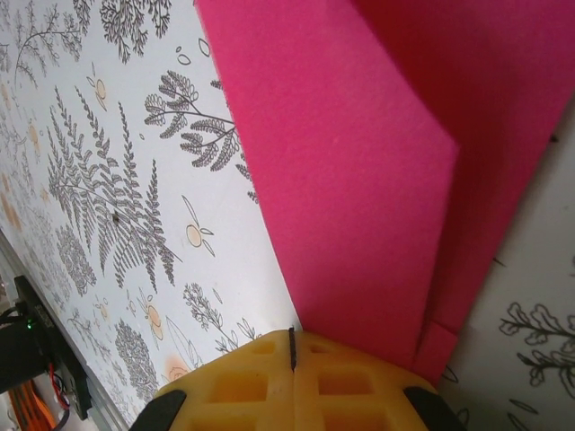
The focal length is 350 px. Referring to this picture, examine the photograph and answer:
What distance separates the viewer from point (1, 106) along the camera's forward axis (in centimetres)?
26.6

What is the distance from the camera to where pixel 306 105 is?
0.222 ft

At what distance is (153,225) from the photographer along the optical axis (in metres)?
0.137

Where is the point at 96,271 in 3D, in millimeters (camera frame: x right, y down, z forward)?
(-116, 34, 208)

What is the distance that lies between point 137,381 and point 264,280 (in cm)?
16.2

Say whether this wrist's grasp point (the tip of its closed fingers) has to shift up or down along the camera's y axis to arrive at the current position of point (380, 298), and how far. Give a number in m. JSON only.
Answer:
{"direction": "up", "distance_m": 0.019}

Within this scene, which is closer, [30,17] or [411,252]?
[411,252]

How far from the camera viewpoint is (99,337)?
0.245 metres

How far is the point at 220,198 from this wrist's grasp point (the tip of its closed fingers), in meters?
0.046

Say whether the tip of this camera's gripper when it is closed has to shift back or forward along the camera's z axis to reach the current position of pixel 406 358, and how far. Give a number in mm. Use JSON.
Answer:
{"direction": "back", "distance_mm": 24}

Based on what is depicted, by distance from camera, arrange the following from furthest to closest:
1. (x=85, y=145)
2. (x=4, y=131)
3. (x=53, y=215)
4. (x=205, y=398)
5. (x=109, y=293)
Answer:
(x=4, y=131) > (x=53, y=215) > (x=109, y=293) > (x=85, y=145) > (x=205, y=398)

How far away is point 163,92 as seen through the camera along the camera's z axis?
0.107 meters

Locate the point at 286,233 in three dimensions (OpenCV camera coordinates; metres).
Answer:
(-0.001, 0.004, 0.083)

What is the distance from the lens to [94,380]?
300 millimetres

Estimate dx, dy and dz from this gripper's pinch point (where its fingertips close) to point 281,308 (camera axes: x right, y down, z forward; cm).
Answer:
(-0.3, -1.0, 0.2)

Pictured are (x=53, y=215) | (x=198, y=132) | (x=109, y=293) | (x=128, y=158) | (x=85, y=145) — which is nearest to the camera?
(x=198, y=132)

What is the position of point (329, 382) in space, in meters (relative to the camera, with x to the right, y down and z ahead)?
(0.008, 0.034, 0.070)

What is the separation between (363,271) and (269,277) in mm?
32

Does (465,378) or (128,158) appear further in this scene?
(128,158)

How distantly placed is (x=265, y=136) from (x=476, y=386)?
0.064 meters

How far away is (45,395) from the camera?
63.4cm

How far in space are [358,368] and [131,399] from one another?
219 millimetres

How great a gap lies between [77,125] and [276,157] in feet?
0.443

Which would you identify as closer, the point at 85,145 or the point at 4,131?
the point at 85,145

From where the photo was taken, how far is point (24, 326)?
0.369 meters

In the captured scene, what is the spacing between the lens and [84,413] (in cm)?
34.0

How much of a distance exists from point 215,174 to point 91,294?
18.3 centimetres
